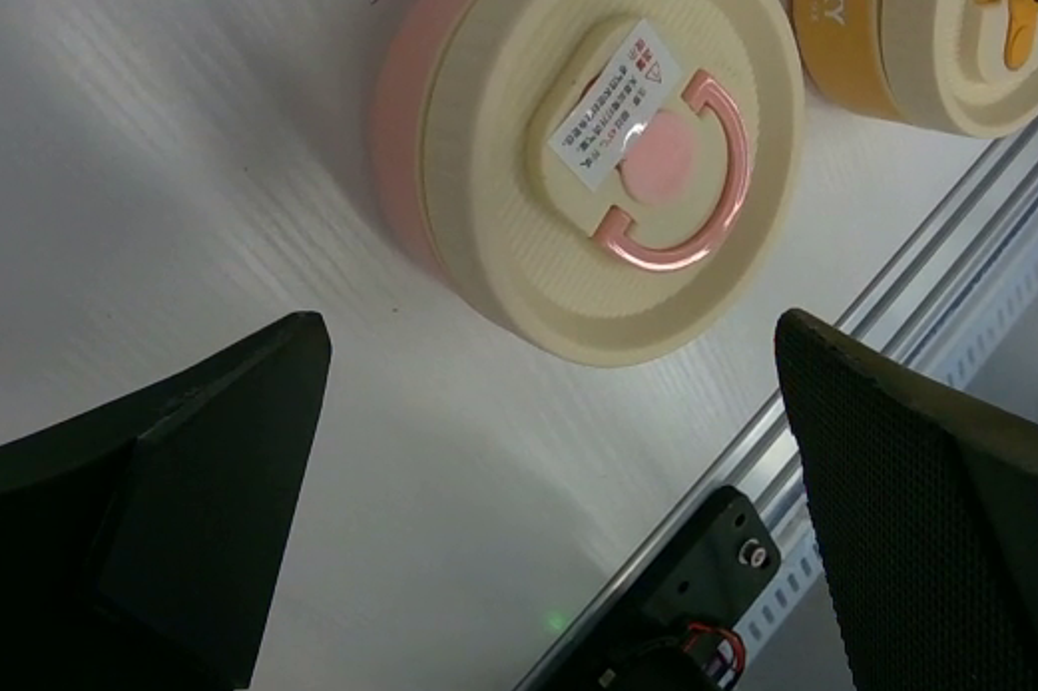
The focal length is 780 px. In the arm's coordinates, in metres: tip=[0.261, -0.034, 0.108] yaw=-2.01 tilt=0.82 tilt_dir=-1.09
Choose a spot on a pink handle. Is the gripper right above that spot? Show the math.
Pink handle: at (704, 92)
Going straight down, the gripper lands at: (436, 268)
Error right in the picture ≈ 0.073 m
Error up in the picture ≈ 0.039 m
Picture right, in the arm's axes = (cos(yaw), sin(yaw)) = (cos(-2.01), sin(-2.01)) = (-0.425, -0.905)
Picture up, in the arm's axes = (-sin(yaw), cos(yaw)) = (0.905, -0.425)
Move = error right * picture right + error up * picture up = 0.073 * (-0.425, -0.905) + 0.039 * (0.905, -0.425) = (0.004, -0.083) m
Goal = tip + move = (0.261, -0.034) + (0.004, -0.083) = (0.265, -0.117) m
Length of the move = sqrt(0.004^2 + (-0.083)^2) = 0.083 m
Lined up (within 0.02 m)? 0.083 >= 0.02, so no
